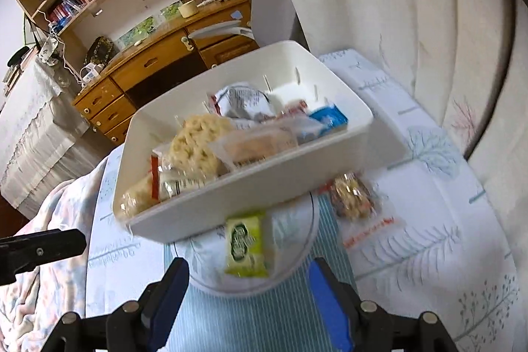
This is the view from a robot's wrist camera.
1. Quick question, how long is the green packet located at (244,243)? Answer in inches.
About 2.7in
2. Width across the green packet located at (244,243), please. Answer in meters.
About 0.041m
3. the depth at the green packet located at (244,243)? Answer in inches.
About 9.7in
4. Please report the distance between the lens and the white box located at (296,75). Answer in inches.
About 13.9in
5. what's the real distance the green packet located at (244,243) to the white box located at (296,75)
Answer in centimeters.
About 30.4cm
